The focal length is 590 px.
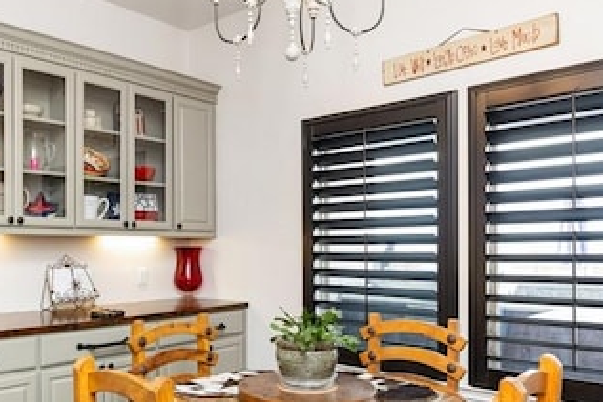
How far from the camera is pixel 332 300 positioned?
3.59 metres

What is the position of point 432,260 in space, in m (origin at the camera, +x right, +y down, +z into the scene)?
(0.68, 0.32, 3.21)

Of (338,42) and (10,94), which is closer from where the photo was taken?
(10,94)

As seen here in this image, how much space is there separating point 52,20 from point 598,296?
3.41 metres

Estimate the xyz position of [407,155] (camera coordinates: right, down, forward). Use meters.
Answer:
(0.56, -0.24, 3.37)

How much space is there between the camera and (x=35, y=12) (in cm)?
360

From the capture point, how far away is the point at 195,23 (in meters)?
4.45

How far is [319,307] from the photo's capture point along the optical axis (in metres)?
3.65

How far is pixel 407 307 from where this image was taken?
3285 mm

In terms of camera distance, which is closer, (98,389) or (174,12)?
(98,389)

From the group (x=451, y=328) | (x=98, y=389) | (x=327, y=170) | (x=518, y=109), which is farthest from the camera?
(x=327, y=170)

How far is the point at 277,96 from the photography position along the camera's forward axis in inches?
157

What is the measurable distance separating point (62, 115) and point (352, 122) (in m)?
1.70

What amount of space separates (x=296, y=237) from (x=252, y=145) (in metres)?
0.75

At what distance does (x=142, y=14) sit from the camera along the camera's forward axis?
4231 mm

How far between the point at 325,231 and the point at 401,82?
0.95 meters

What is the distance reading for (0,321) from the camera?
2.99 metres

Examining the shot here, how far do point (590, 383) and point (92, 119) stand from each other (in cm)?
303

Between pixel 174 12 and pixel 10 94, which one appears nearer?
pixel 10 94

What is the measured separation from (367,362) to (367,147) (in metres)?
1.32

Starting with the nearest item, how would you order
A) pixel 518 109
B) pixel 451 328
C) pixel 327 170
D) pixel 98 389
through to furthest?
pixel 98 389, pixel 451 328, pixel 518 109, pixel 327 170

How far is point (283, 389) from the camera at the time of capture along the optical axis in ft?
6.43

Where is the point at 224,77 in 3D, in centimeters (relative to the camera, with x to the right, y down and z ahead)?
(-58, -89, 438)
